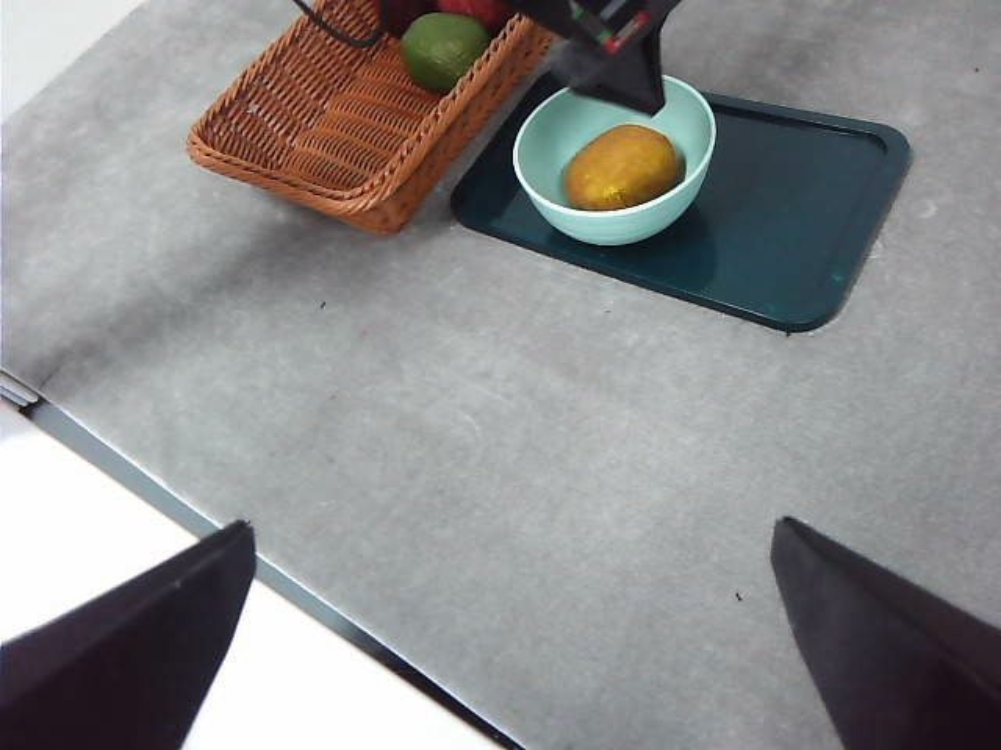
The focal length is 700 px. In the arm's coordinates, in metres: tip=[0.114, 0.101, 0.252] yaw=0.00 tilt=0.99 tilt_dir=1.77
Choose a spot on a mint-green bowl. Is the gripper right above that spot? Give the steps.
Mint-green bowl: pixel (568, 121)
Where the gripper would land: (660, 730)
Gap right in the picture ≈ -0.017 m
Gap up in the picture ≈ 0.347 m
Picture right, in the arm's axes = (cos(yaw), sin(yaw)) = (cos(0.00), sin(0.00)) = (1.000, 0.000)
Picture up, in the arm's axes = (-sin(yaw), cos(yaw)) = (0.000, 1.000)
Move = gap right · picture right + gap up · picture up = -0.017 · (1.000, 0.000) + 0.347 · (0.000, 1.000) = (-0.017, 0.347) m
Goal = tip + move = (0.114, 0.101) + (-0.017, 0.347) = (0.097, 0.448) m
Length of the move = √((-0.017)² + 0.347²) = 0.347 m
Lined up (within 0.02 m)? 0.347 ≥ 0.02, so no
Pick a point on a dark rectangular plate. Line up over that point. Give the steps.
Dark rectangular plate: pixel (770, 246)
Where the gripper would land: (660, 730)
Gap right in the picture ≈ 0.093 m
Gap up in the picture ≈ 0.259 m
Picture right, in the arm's axes = (cos(yaw), sin(yaw)) = (cos(0.00), sin(0.00)) = (1.000, 0.000)
Picture up, in the arm's axes = (-sin(yaw), cos(yaw)) = (0.000, 1.000)
Move = gap right · picture right + gap up · picture up = 0.093 · (1.000, 0.000) + 0.259 · (0.000, 1.000) = (0.093, 0.259) m
Goal = tip + move = (0.114, 0.101) + (0.093, 0.259) = (0.207, 0.360) m
Length of the move = √(0.093² + 0.259²) = 0.275 m
Already lined up (within 0.02 m)? 0.275 ≥ 0.02, so no
